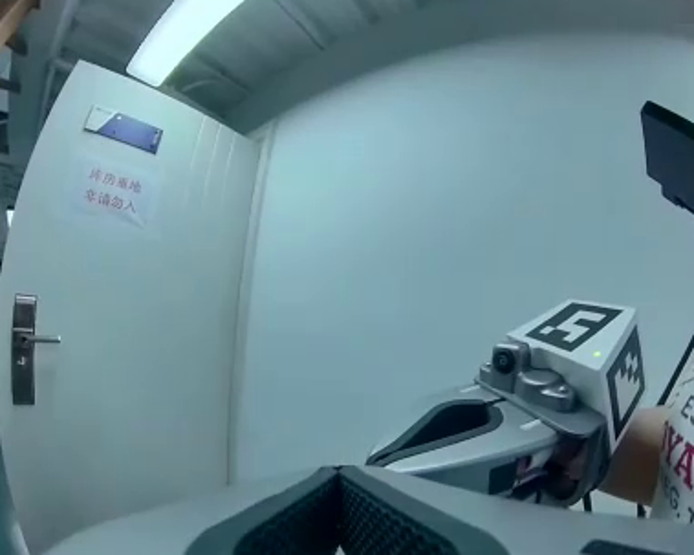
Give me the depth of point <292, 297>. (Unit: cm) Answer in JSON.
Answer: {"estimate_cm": 106.0}
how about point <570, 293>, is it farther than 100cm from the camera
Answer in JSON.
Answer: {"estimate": false}
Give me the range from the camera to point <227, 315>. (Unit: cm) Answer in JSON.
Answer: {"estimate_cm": 115.2}
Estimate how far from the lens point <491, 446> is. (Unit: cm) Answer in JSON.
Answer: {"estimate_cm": 12.3}
